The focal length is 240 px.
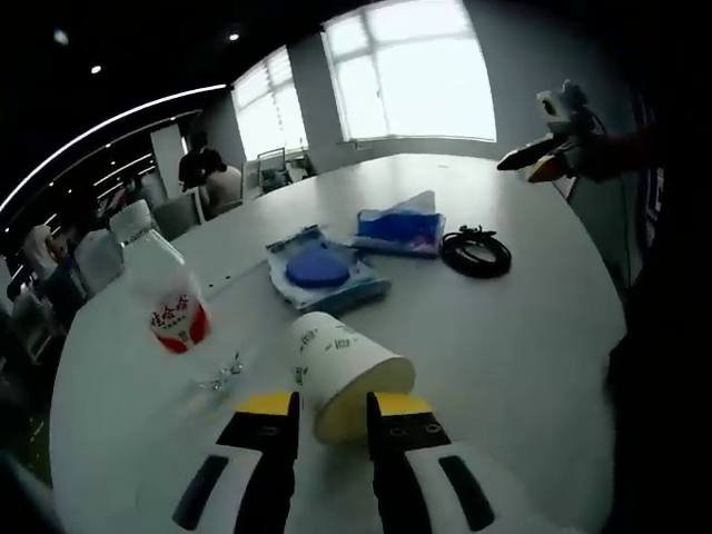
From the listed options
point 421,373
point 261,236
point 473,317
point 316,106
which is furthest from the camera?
point 316,106

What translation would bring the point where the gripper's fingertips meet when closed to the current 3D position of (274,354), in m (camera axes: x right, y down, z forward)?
(-0.069, 0.024, 0.099)

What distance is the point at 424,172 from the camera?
78.3 cm

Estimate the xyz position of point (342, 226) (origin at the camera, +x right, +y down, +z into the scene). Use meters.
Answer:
(-0.006, -0.107, 0.457)

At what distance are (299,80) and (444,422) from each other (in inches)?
128.91

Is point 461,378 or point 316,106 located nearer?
point 461,378

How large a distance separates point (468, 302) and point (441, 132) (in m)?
2.133

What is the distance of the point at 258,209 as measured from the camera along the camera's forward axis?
0.756 m

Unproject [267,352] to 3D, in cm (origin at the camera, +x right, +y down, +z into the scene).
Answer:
(-8.0, 7.4, 22.7)

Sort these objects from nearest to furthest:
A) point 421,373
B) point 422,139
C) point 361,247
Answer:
point 421,373 < point 361,247 < point 422,139

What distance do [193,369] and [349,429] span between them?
0.202 metres

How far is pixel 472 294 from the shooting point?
0.780 ft

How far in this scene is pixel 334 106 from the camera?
82.76 inches

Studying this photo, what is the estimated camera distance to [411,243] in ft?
1.057

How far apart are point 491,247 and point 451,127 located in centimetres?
197.8

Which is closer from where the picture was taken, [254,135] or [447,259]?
[447,259]

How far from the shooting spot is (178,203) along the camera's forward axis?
4.021 ft

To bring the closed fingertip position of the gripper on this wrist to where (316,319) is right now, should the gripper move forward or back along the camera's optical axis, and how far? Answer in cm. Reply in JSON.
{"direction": "forward", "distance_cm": 4.6}

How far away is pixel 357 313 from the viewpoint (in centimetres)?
25.2

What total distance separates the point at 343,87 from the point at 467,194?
2.419 m

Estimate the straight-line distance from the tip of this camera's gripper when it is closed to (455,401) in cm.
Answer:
10.0

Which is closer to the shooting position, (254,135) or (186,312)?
(186,312)

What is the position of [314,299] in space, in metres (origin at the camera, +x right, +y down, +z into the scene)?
(-0.033, 0.021, 0.256)

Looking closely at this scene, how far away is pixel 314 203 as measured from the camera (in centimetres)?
64.9

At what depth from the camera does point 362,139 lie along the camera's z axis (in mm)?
2240

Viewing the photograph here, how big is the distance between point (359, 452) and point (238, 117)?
15.077ft

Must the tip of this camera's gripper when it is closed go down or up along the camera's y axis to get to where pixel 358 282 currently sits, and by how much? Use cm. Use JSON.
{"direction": "up", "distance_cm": 4.9}
